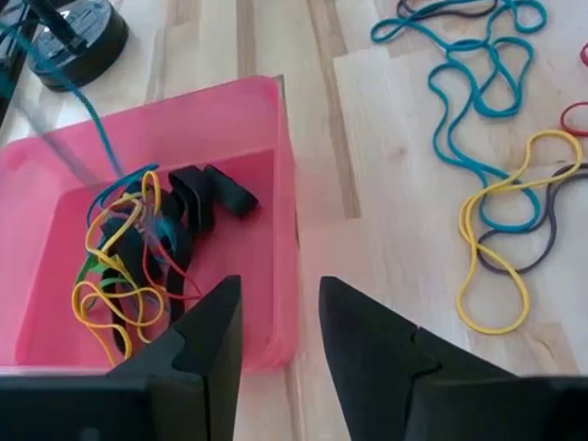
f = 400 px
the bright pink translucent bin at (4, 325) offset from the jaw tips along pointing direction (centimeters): 16.9
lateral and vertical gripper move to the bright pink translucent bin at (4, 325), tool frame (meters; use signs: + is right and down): (-0.202, 0.127)
